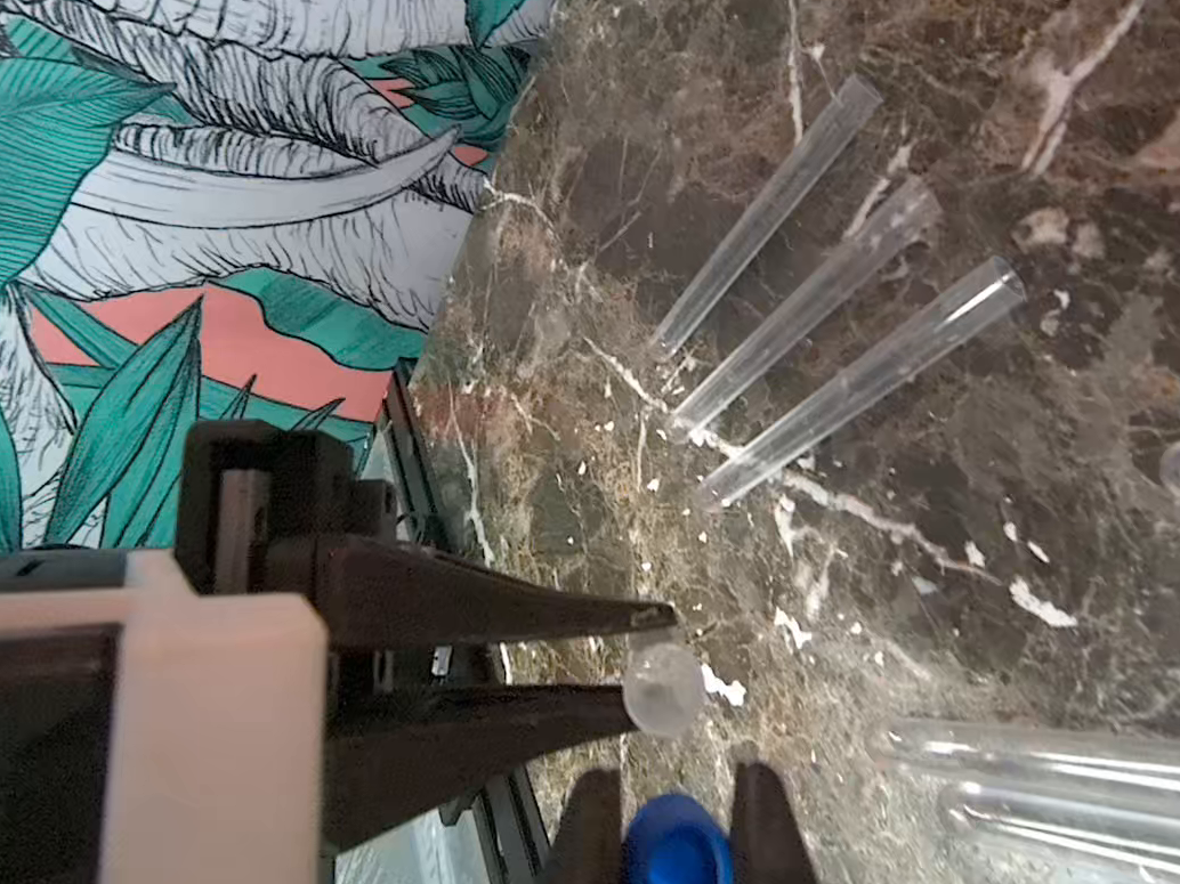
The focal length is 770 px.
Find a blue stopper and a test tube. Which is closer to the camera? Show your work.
Blue stopper: at (678, 868), depth ≈ 8.6 cm
Test tube: at (906, 212), depth ≈ 27.0 cm
Compare the depths: 8.6 < 27.0
Answer: blue stopper
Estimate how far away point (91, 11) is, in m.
0.533
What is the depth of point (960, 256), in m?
0.253
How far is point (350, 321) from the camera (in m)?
0.703
